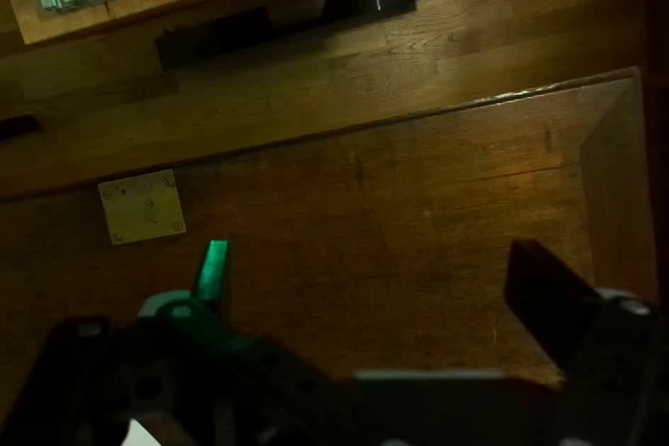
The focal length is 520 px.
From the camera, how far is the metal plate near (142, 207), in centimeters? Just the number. 53.0
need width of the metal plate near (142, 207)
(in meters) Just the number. 0.079
